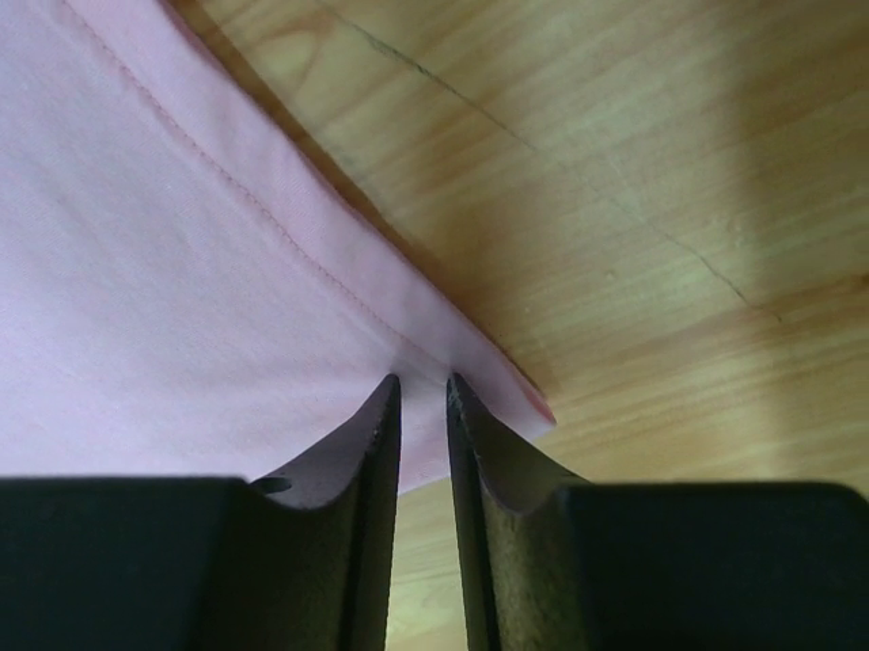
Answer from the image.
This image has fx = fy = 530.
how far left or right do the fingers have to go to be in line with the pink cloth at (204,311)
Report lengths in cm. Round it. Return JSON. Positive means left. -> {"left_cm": 6}
